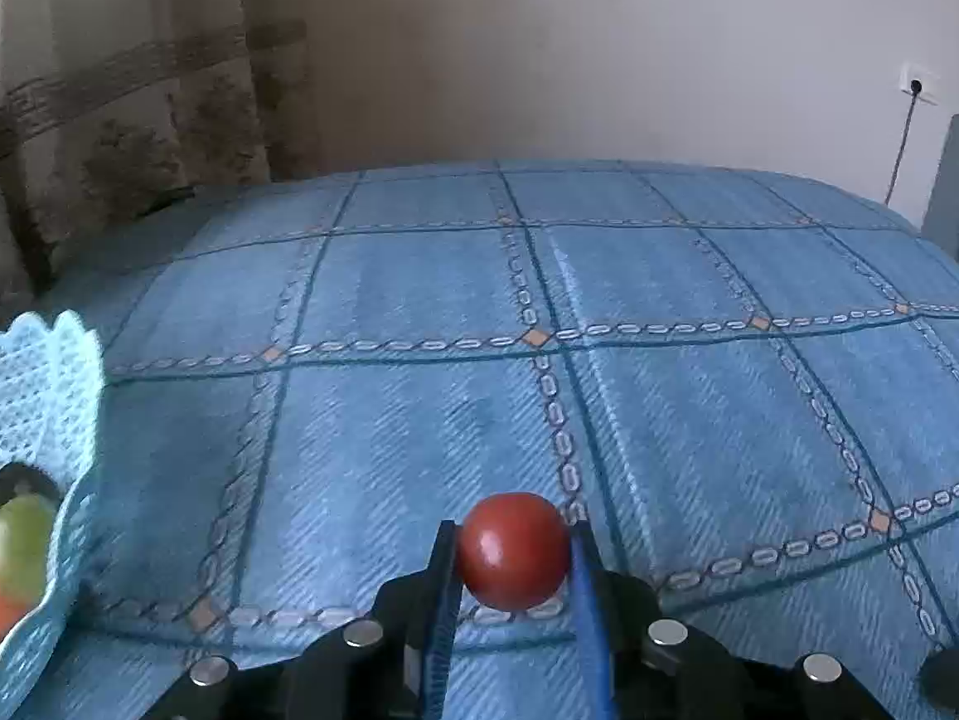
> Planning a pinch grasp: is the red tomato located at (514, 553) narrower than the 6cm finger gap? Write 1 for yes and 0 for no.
1
